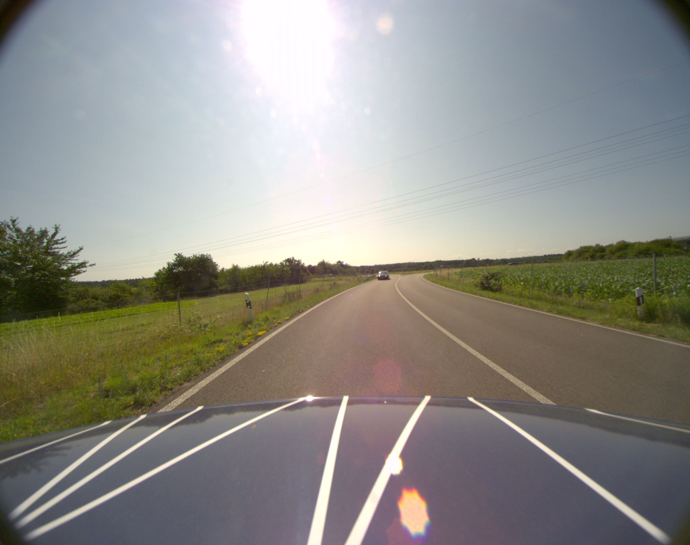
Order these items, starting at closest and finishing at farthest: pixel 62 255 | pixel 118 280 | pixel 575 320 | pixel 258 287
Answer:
pixel 575 320, pixel 62 255, pixel 118 280, pixel 258 287

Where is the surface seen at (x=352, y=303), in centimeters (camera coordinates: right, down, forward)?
(31, 147, 1268)

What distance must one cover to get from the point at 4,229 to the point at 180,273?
65.6ft

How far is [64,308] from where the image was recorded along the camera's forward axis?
2211 centimetres

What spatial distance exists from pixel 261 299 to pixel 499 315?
2627cm

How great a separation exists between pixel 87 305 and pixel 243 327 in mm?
28351

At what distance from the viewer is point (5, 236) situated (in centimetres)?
1799

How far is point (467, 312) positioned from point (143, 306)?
30.7m

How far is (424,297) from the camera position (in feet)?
47.5

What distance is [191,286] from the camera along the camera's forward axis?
122 feet

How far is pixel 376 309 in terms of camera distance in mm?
10430

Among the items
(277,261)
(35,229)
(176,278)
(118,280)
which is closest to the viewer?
(35,229)

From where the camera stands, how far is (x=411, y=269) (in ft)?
191

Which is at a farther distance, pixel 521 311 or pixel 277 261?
pixel 277 261

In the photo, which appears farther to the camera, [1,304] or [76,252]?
[76,252]

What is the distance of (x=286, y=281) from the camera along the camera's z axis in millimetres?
63993

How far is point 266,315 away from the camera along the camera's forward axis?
33.6ft

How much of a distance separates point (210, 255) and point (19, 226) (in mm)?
20895

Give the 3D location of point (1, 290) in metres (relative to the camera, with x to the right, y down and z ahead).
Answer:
(-24.14, 1.05, 16.97)

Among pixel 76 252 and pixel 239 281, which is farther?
pixel 239 281

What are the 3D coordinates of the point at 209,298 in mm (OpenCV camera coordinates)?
(-19511, 3296, 34590)

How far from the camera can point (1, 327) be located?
15.6 metres

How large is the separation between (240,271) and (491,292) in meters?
44.7
